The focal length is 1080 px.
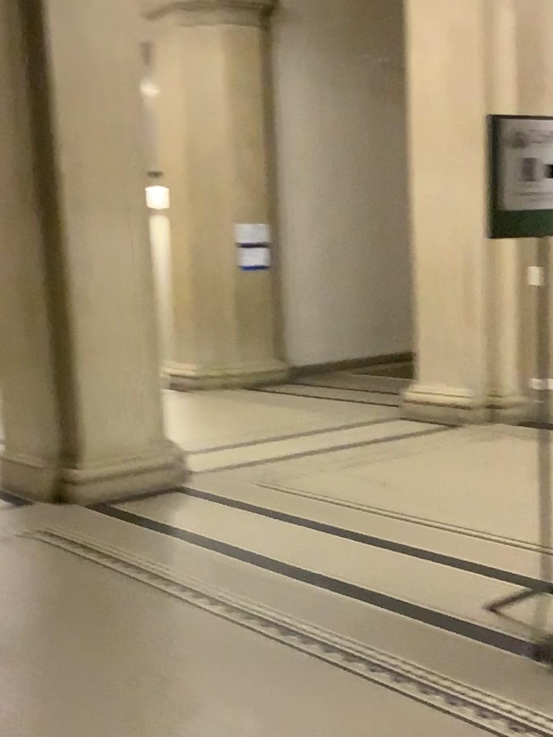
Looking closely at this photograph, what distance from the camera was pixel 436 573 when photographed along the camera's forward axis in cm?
466

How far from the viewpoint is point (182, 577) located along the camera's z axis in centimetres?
481

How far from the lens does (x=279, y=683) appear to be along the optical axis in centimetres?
354

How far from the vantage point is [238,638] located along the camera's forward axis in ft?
13.1

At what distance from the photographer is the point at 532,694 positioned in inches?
132

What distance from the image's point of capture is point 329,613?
167 inches

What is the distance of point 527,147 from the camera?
12.0 ft

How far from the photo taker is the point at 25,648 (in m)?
3.98
